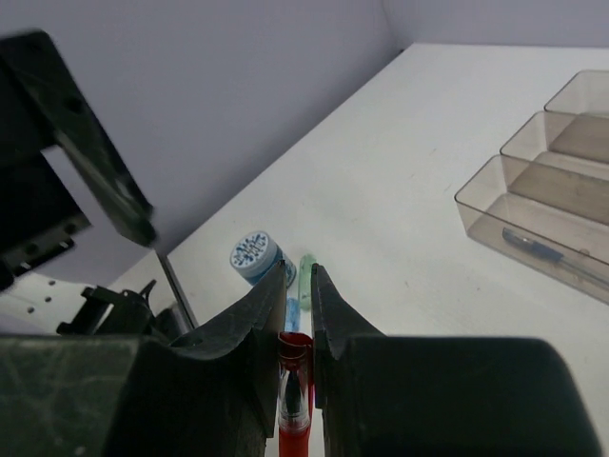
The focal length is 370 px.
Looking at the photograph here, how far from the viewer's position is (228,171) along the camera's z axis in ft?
2.539

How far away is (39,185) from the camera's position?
186 mm

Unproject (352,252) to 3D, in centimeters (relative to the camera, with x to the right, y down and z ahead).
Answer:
(5.3, 3.6, 50.1)

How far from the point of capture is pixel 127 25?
0.588 meters

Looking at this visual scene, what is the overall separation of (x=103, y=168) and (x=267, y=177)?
0.593 meters

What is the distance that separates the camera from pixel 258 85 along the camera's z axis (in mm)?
739

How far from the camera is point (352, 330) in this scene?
82 millimetres

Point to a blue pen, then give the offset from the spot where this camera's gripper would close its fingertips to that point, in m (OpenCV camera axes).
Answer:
(542,249), offset (0.230, 0.005, 0.212)

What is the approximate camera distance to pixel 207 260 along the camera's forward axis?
65.1cm

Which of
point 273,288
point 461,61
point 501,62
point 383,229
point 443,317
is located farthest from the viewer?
point 461,61

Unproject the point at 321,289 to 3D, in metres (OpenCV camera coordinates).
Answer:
(0.003, 0.019, 0.112)

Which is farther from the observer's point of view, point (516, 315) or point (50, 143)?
point (516, 315)

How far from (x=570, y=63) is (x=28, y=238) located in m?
0.677

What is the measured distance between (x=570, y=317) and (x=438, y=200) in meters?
0.210

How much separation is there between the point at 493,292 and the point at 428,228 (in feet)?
0.389

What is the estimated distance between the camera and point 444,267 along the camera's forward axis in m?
0.420

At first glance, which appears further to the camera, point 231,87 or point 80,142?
point 231,87

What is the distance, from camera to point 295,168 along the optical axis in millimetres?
715
